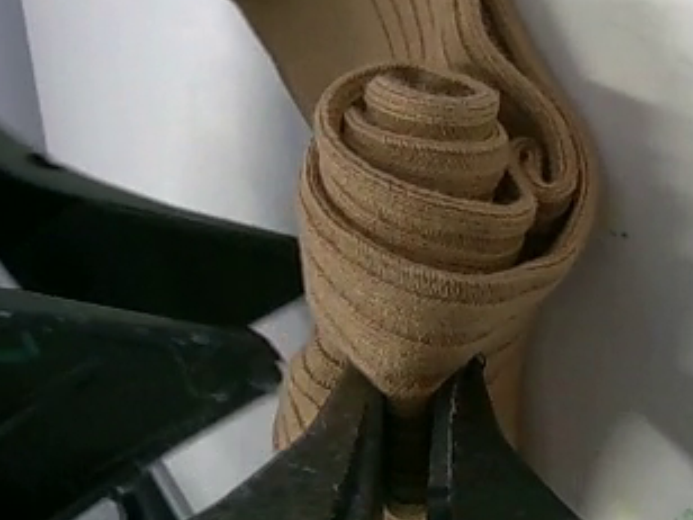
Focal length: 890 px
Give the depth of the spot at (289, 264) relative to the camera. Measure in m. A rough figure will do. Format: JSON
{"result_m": 0.22}
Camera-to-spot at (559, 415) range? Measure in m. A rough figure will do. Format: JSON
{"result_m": 0.16}
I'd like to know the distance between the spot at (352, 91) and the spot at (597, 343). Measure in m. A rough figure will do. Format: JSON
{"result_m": 0.06}
